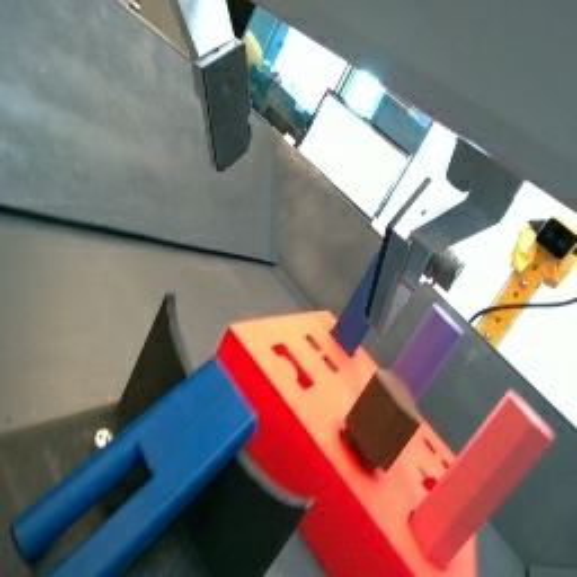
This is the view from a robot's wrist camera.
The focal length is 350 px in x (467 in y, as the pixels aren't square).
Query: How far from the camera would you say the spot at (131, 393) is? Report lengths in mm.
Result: 221
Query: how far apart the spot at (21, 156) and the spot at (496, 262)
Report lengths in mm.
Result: 2089
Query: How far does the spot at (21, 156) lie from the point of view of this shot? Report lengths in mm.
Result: 296
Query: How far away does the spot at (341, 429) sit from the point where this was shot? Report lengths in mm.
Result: 286
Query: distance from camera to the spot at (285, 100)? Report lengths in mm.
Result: 3959
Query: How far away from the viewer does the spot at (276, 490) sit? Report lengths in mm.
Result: 172
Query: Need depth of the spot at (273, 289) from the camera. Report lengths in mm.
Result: 567
